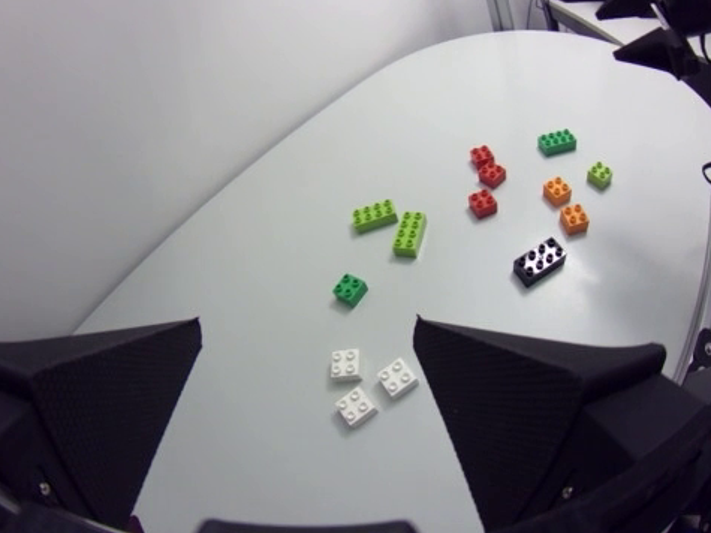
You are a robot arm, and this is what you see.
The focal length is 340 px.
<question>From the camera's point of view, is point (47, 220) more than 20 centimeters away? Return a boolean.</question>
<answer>True</answer>
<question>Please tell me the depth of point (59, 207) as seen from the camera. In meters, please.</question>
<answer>About 0.496 meters.</answer>
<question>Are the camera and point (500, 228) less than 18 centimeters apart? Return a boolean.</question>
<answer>False</answer>
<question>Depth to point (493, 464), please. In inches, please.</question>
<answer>About 2.8 inches.</answer>
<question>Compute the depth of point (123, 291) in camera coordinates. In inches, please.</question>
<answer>About 25.1 inches.</answer>
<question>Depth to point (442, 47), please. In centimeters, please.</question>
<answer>About 81.9 centimeters.</answer>
